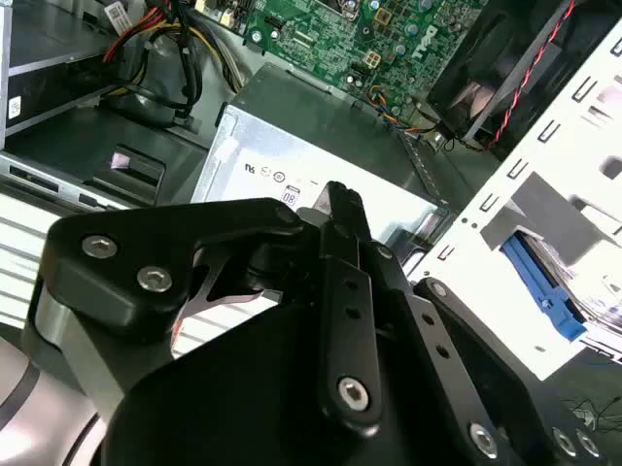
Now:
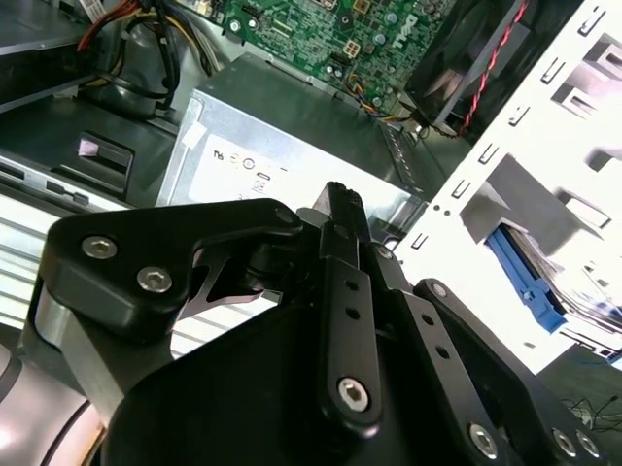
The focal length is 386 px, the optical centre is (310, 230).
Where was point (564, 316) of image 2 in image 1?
[583, 325]
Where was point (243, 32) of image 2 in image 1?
[264, 42]
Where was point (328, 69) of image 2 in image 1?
[349, 79]
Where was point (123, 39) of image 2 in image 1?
[146, 49]
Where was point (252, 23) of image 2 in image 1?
[274, 34]
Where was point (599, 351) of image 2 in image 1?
[616, 358]
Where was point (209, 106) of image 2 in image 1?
[242, 121]
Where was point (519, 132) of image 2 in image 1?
[549, 149]
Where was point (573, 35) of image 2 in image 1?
[606, 55]
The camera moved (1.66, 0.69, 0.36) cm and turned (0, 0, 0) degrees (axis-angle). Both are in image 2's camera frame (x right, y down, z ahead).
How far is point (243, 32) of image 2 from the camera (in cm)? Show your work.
In image 1: (264, 42)
Lens distortion: small
Without the rotation = (264, 42) rotated by (0, 0, 0) degrees = (264, 42)
Parallax in x = 264 - 243 = 21 px
Pixels from centre = 264 - 310 = -46 px
Depth = (focal length * move right - pixels from centre * move ahead) / parallax = (386 * 1.66 - (-46) * 0.36) / 21 = (640.76 - (-16.56)) / 21 = 657.32 / 21 = 31.3 cm
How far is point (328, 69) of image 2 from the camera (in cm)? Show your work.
In image 1: (349, 79)
Lens distortion: small
Without the rotation = (349, 79) rotated by (0, 0, 0) degrees = (349, 79)
Parallax in x = 349 - 328 = 21 px
Pixels from centre = 349 - 310 = 39 px
Depth = (focal length * move right - pixels from centre * move ahead) / parallax = (386 * 1.66 - 39 * 0.36) / 21 = (640.76 - 14.04) / 21 = 626.72 / 21 = 29.8 cm
